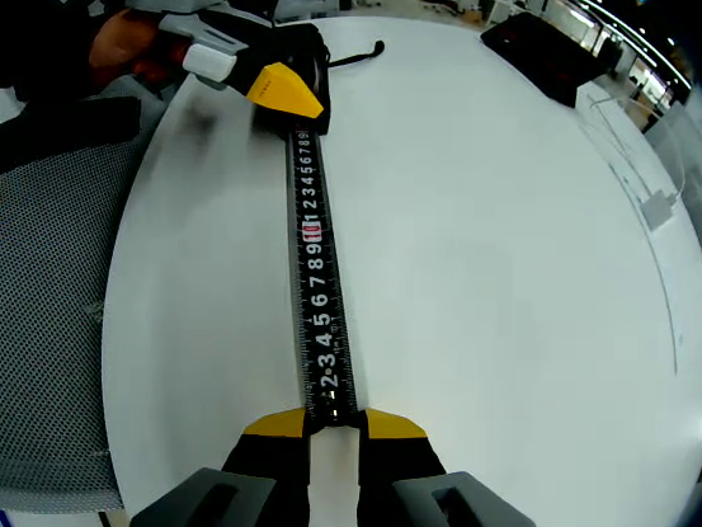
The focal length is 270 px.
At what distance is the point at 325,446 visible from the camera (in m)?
0.115

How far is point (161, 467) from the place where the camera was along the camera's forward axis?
0.099 metres

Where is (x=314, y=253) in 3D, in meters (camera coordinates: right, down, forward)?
(-0.018, -0.005, 0.133)

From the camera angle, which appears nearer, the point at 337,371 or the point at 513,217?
the point at 337,371

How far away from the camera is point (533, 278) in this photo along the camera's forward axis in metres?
0.156

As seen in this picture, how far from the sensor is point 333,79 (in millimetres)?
239

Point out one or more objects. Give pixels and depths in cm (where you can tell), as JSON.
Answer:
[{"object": "case", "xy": [297, 57], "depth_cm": 15.4}, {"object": "grey mesh chair", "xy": [28, 309]}, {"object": "blade", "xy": [316, 285], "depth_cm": 12.6}]

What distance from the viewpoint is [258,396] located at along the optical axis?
0.124 m

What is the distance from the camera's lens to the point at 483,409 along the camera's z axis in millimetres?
124

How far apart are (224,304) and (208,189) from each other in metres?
0.093

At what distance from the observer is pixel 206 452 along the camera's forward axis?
108 mm

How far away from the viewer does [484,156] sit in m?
0.198

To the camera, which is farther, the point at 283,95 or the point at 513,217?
the point at 513,217

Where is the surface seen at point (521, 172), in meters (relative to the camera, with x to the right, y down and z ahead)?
(0.152, -0.082, 0.195)

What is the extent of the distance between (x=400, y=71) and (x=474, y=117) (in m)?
0.104

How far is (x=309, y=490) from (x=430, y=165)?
0.228m

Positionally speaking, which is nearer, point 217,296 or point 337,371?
point 337,371

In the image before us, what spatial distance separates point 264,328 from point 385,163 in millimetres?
140
